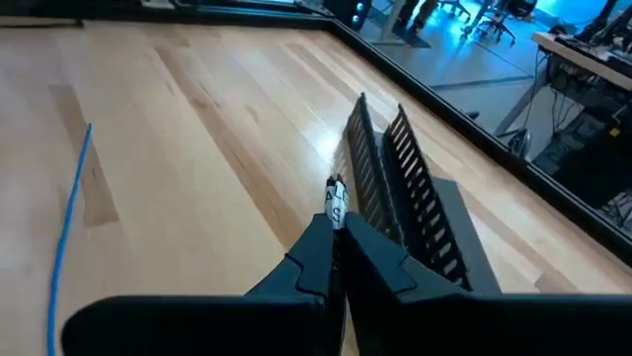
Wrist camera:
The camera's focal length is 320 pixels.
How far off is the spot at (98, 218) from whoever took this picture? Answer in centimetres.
20.7 centimetres
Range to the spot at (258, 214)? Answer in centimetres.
24.7 centimetres
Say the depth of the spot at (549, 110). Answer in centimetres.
208.4 centimetres
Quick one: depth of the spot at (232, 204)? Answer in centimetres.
24.7 centimetres
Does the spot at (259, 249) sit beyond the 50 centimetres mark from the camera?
no
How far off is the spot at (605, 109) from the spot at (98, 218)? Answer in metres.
2.355 metres
